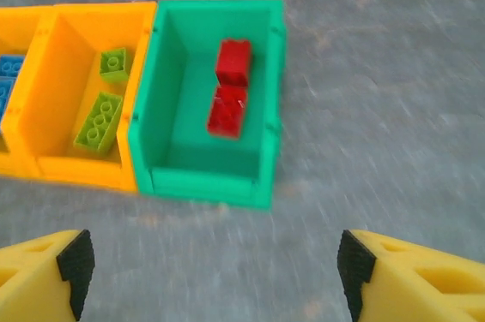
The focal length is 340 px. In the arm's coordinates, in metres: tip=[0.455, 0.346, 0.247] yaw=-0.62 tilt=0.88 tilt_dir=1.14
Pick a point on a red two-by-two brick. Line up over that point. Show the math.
Red two-by-two brick: at (233, 56)
Where the gripper would land: (272, 257)
Offset right in the image: about -0.023 m
Offset up in the image: about 0.189 m
Image right, in the arm's axes = (cos(yaw), sin(yaw)) = (cos(-0.62), sin(-0.62)) = (0.814, -0.581)
Image up, in the arm's axes = (-sin(yaw), cos(yaw)) = (0.581, 0.814)
Move = offset right * image right + offset up * image up = -0.023 * (0.814, -0.581) + 0.189 * (0.581, 0.814) = (0.091, 0.167) m
New position = tip + move = (0.455, 0.346) + (0.091, 0.167) = (0.546, 0.513) m
Length of the move = sqrt(0.091^2 + 0.167^2) = 0.190 m
Lined up already (within 0.02 m)? 0.190 >= 0.02, so no
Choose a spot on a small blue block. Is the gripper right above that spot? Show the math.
Small blue block: at (1, 87)
Where the gripper would land: (272, 257)
Offset right in the image: about -0.309 m
Offset up in the image: about 0.191 m
Image right, in the arm's axes = (cos(yaw), sin(yaw)) = (cos(-0.62), sin(-0.62)) = (0.814, -0.581)
Image up, in the arm's axes = (-sin(yaw), cos(yaw)) = (0.581, 0.814)
Move = offset right * image right + offset up * image up = -0.309 * (0.814, -0.581) + 0.191 * (0.581, 0.814) = (-0.141, 0.335) m
New position = tip + move = (0.455, 0.346) + (-0.141, 0.335) = (0.314, 0.681) m
Length of the move = sqrt((-0.141)^2 + 0.335^2) = 0.363 m
Lined up (within 0.02 m)? 0.363 >= 0.02, so no
